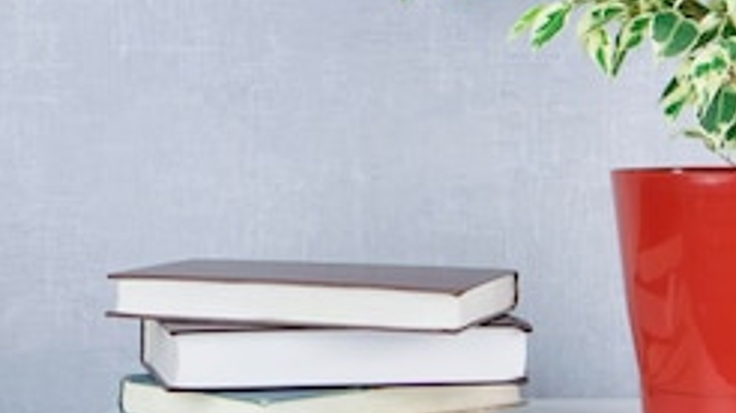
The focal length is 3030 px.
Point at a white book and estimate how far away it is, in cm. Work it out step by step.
Position in the image: (306, 405)
Endpoints: (121, 408), (522, 399)
Span in the image = √((522 - 121)² + (408 - 399)²) = 401 px
Actual span ≈ 19.2 cm
Distance from the camera = focal length × actual span / span in the image = 3030 × 19.2 / 401 = 145.1 cm
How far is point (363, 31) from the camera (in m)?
1.74
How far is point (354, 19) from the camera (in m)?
1.74
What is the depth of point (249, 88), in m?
1.74
